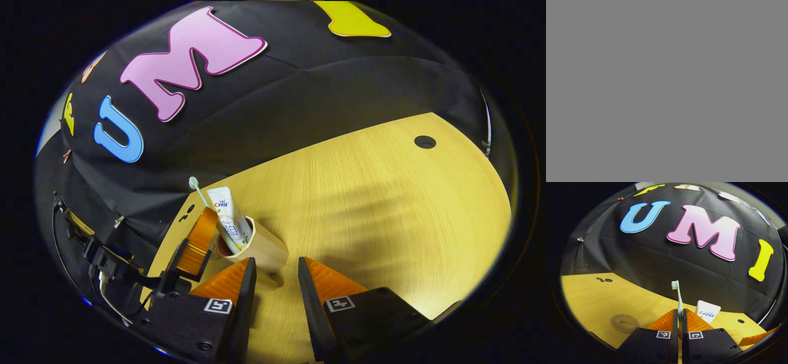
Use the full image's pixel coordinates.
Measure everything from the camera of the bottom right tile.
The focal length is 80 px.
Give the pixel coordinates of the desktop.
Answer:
[603, 298]

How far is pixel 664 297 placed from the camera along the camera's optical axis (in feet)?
1.434

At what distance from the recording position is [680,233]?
332mm

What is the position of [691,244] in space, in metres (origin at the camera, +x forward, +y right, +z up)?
(0.334, 0.105, 0.151)

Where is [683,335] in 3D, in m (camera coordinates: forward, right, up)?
(0.057, 0.013, -0.072)

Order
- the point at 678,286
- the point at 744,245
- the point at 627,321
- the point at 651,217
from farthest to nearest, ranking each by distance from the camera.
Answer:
the point at 651,217 → the point at 744,245 → the point at 627,321 → the point at 678,286

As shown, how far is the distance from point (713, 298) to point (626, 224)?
2.406ft

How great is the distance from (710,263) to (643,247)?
1.164 feet

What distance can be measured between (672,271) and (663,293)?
15.7 centimetres

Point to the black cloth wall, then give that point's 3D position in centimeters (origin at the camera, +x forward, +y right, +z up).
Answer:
(661, 260), at (39.7, -2.7, 7.0)

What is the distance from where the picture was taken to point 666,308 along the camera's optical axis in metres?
0.333

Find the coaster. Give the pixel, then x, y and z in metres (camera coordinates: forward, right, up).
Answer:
[624,323], at (0.180, -0.142, -0.171)

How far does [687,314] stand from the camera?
108mm

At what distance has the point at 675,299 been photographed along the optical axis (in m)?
0.436

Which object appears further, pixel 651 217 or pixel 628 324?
pixel 651 217

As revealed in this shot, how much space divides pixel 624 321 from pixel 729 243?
555 mm

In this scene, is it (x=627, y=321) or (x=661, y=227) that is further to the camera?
(x=661, y=227)

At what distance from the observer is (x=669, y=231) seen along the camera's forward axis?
0.344 metres

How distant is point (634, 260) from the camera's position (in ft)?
1.479

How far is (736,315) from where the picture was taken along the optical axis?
0.965ft
